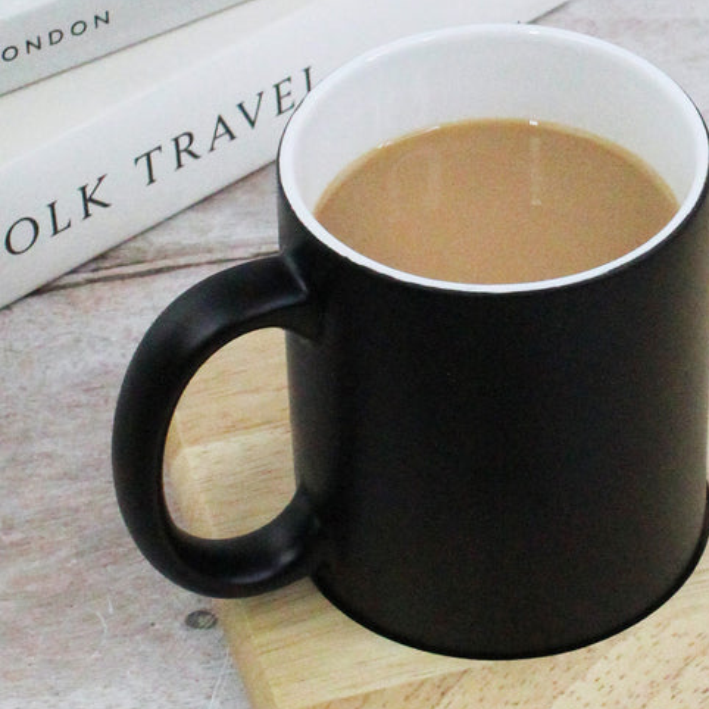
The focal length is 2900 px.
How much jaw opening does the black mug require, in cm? 9.8
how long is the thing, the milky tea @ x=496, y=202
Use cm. 6.7
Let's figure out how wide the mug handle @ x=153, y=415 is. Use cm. 3.6
